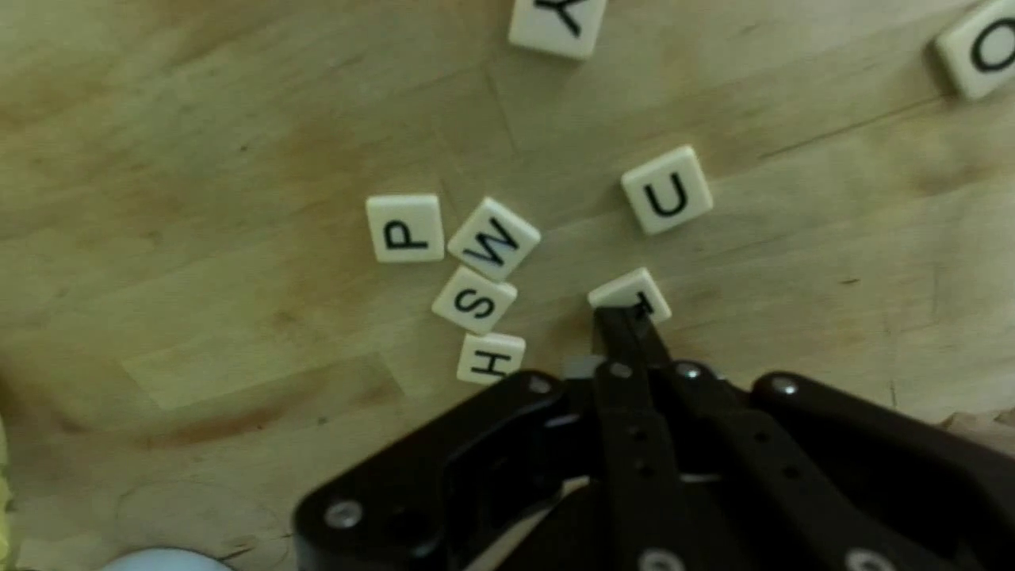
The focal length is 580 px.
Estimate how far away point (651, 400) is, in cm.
11.4
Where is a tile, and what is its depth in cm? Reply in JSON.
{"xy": [495, 239], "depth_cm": 15.6}
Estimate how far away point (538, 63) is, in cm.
13.4
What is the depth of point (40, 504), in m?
0.235
